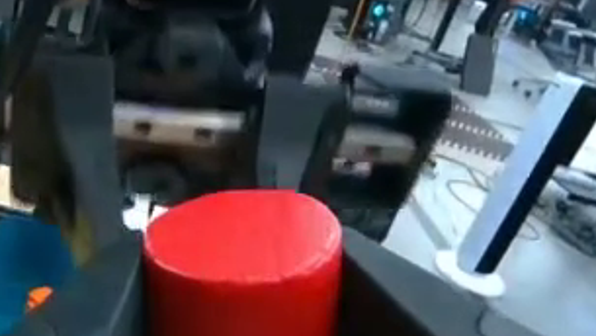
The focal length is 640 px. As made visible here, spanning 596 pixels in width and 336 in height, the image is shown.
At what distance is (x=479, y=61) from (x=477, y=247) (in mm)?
2726

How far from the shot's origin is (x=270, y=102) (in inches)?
7.88

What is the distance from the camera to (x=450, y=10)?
5.534m

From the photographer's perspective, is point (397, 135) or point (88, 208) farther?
point (397, 135)

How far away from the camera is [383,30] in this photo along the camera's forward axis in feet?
18.562

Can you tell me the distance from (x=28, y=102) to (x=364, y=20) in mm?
5661

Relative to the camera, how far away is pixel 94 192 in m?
0.166

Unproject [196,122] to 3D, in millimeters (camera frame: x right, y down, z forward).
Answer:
(-34, -15, 209)

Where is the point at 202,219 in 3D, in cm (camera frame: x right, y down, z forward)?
(-1.5, 0.8, 10.0)

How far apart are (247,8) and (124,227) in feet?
0.290

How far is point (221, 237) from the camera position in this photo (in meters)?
0.095

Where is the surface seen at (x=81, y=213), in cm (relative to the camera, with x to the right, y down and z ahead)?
(-5.9, 1.3, 16.5)

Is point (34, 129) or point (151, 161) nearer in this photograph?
point (34, 129)

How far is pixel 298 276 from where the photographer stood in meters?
0.088

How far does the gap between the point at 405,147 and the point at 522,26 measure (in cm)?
553.4

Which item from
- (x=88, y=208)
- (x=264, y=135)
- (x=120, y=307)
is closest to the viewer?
(x=120, y=307)

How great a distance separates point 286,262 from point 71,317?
31 mm

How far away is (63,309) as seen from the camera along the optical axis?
0.072 metres

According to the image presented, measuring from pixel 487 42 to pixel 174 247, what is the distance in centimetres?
562.9

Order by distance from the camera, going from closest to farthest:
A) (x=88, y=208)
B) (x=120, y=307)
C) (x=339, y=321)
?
(x=120, y=307)
(x=339, y=321)
(x=88, y=208)

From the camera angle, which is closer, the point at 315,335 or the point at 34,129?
the point at 315,335

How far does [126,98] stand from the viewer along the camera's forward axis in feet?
0.666

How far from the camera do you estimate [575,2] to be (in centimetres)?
521.9
